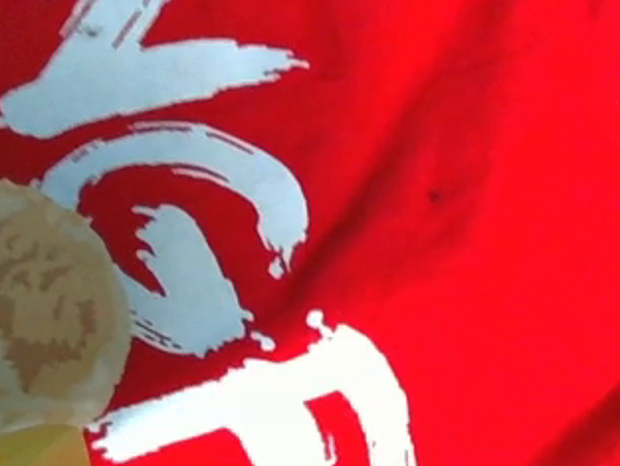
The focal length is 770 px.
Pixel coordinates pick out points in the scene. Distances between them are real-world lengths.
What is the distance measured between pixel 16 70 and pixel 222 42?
39mm

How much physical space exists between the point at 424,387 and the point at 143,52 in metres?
0.089

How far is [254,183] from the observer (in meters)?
0.154

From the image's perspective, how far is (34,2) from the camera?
0.463ft

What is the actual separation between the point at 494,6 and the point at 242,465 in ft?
0.375

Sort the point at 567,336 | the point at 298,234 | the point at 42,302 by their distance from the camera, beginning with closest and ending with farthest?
the point at 42,302
the point at 298,234
the point at 567,336

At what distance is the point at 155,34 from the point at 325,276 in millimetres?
58

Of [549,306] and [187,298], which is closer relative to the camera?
[187,298]

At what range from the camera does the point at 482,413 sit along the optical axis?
171mm

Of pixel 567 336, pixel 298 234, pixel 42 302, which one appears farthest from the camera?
pixel 567 336

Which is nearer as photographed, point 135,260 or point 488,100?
point 135,260

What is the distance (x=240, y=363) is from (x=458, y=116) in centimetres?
7.2

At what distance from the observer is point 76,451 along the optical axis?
9.5 cm

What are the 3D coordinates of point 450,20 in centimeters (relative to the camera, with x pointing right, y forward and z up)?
(3.2, 17.2, 4.8)

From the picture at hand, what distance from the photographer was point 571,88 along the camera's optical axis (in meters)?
0.179

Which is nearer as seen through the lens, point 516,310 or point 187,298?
point 187,298

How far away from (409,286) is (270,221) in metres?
0.033

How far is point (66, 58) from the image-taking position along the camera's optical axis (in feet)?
0.467

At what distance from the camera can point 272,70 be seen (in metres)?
0.157

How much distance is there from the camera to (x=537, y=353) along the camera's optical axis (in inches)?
6.90

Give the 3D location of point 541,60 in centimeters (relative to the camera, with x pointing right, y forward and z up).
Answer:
(5.5, 17.7, 4.1)

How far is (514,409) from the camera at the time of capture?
0.173m

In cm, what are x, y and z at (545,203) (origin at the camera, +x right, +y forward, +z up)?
(5.5, 17.6, 0.7)
